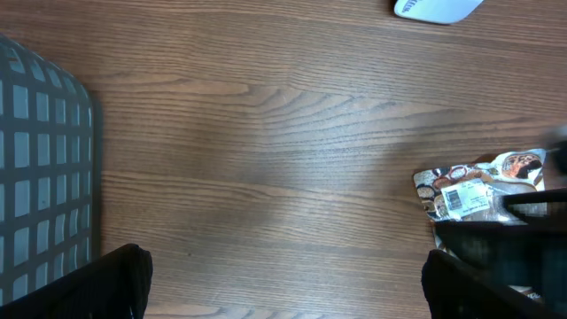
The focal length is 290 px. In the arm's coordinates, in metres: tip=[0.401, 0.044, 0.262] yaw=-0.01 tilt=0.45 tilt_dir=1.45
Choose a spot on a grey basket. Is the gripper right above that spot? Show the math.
Grey basket: pixel (50, 173)
Where the gripper would land: (272, 184)
Gap right in the picture ≈ -0.188 m
Gap up in the picture ≈ 0.019 m
Picture right, in the arm's axes = (cos(yaw), sin(yaw)) = (cos(-0.01), sin(-0.01)) = (1.000, -0.010)
Picture up, in the arm's axes = (-sin(yaw), cos(yaw)) = (0.010, 1.000)
Move = gap right × picture right + gap up × picture up = -0.188 × (1.000, -0.010) + 0.019 × (0.010, 1.000) = (-0.188, 0.021) m
Goal = tip + move = (0.401, 0.044) + (-0.188, 0.021) = (0.213, 0.065) m
Distance to move = √((-0.188)² + 0.021²) = 0.189 m
Lined up (within 0.02 m)? 0.189 ≥ 0.02, so no
